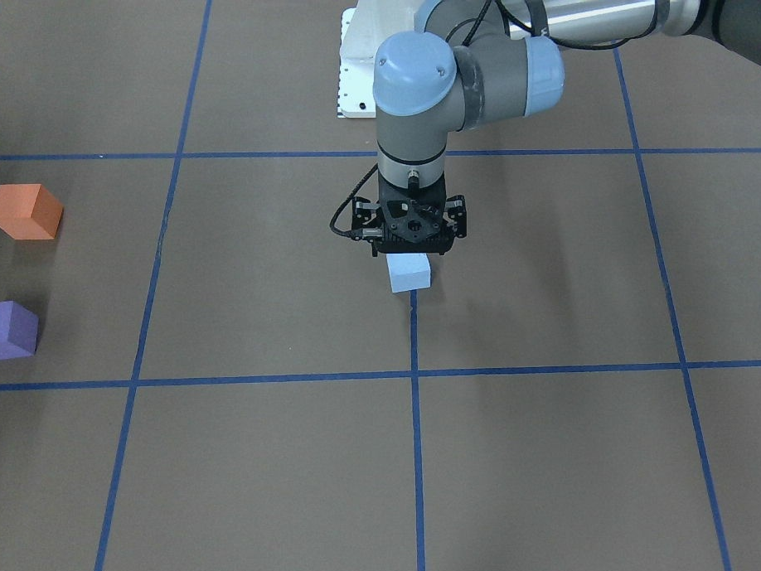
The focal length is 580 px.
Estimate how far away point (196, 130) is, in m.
0.997
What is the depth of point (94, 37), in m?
1.073
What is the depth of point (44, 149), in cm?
96.5
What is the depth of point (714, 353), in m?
0.873
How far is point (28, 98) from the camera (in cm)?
100.7
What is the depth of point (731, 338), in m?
0.881
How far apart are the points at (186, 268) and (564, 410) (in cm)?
60.7
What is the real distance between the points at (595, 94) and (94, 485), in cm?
101.8
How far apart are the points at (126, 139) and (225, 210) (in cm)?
23.0
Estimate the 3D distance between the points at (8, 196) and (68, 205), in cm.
8.0
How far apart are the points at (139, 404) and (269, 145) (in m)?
0.470
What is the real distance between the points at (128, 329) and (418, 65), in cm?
61.0
